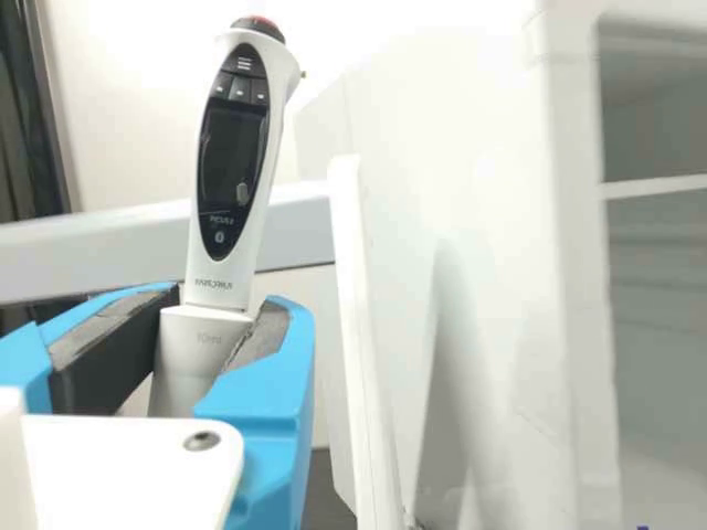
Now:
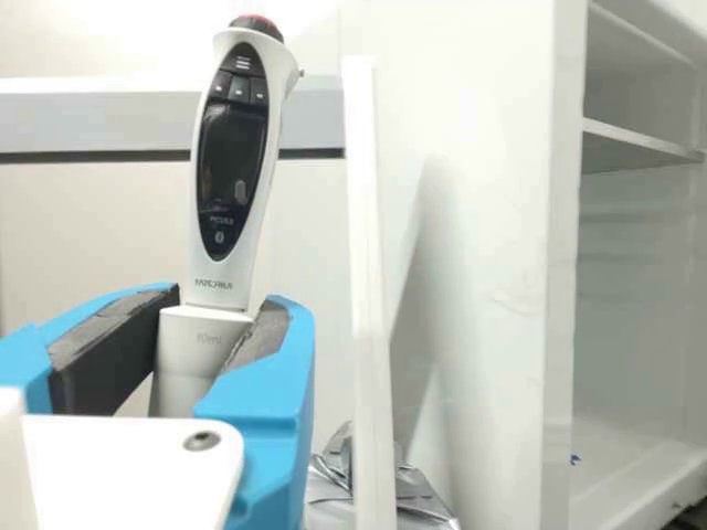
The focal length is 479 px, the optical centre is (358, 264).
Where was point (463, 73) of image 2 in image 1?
[461, 153]
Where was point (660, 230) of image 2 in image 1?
out of view
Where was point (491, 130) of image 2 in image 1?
[494, 221]
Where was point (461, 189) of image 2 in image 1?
[472, 279]
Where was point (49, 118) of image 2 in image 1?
[58, 263]
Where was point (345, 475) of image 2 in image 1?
out of view
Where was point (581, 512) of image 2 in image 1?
out of view
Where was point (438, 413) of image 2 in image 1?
[477, 514]
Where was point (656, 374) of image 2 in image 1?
out of view
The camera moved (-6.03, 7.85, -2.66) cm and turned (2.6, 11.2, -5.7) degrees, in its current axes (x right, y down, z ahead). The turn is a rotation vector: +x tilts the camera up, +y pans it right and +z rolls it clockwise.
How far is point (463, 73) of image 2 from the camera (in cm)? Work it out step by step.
Match in image 1: (461, 153)
Lens distortion: small
Without the rotation = (461, 153) rotated by (-2.6, -11.2, 5.7) degrees = (375, 184)
Shift in y = 184 - 73 = 111 px
Pixels from centre = 184 - 264 = -80 px
Depth = (focal length · move down - pixels from centre · move ahead) / shift = (479 · 7.85 - (-80) · (-2.66)) / 111 = (3760.15 - 212.8) / 111 = 3547.35 / 111 = 32.0 cm
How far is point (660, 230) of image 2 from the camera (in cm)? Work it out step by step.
Match in image 1: out of view, so can't triangulate
Depth by eye ≈ 50.4 cm
